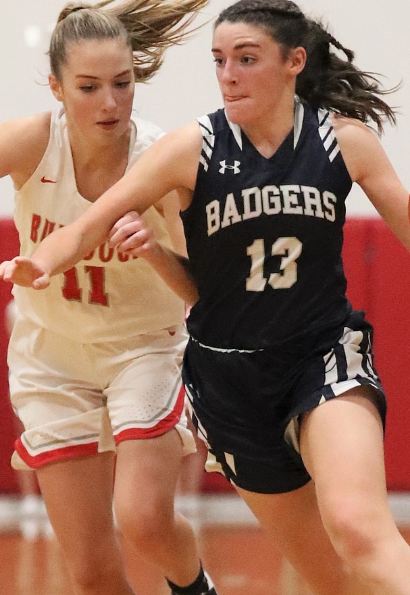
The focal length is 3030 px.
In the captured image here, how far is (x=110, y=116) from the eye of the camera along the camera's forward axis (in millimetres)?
6517

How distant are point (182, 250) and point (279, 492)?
2.18ft

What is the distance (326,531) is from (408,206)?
68 cm

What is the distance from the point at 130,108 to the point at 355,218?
1358cm

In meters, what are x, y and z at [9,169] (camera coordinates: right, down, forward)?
(-0.43, -0.28, 6.70)

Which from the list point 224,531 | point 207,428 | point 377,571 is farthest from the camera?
point 224,531

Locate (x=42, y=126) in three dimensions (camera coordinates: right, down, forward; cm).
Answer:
(-36, -38, 674)

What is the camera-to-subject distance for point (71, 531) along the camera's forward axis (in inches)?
262

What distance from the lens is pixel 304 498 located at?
20.8 ft

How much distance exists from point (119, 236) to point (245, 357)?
0.41 m

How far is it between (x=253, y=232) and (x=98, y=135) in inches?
30.8

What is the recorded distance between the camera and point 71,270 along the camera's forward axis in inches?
269

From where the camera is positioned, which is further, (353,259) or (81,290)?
(353,259)

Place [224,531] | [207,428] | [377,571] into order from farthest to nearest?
[224,531], [207,428], [377,571]

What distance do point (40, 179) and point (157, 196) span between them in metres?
0.76

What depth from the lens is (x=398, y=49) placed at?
20929 mm

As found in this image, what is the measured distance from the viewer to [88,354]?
6876 mm

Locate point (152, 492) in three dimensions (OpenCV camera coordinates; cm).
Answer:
(-11, 42, 654)

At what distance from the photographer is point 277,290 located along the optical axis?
602 centimetres

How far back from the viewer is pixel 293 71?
243 inches

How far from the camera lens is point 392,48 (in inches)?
823

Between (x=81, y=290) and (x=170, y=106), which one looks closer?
(x=81, y=290)

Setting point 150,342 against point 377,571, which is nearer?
point 377,571
